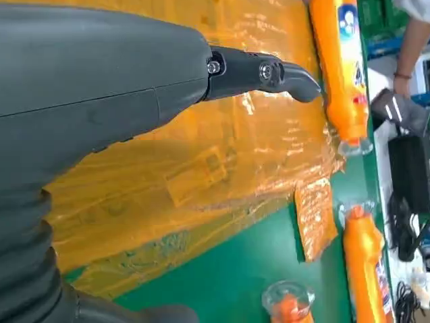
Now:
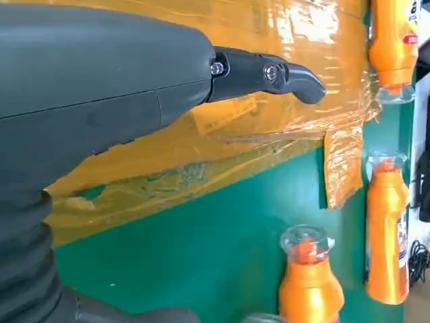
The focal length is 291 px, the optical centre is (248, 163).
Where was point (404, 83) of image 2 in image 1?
[361, 137]
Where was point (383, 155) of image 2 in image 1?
[353, 203]
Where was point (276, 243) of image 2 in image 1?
[259, 303]
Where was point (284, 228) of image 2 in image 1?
[265, 286]
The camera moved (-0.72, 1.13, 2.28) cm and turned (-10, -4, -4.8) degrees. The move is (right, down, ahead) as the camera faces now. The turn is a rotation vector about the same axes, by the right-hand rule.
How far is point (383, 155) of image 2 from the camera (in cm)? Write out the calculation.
Same point in image 1: (353, 203)
Lens distortion: small
With the camera's turn undone = (353, 203) rotated by (10, 4, 4.8) degrees = (374, 162)
Shift in x = 374 − 383 = -9 px, too small to triangulate
Depth by eye ≈ 46.4 cm
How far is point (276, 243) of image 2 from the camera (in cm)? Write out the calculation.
Same point in image 1: (259, 303)
Lens distortion: small
With the camera's turn undone = (259, 303) rotated by (10, 4, 4.8) degrees = (269, 246)
Shift in x = 269 − 276 = -7 px, too small to triangulate
Depth by eye ≈ 32.5 cm
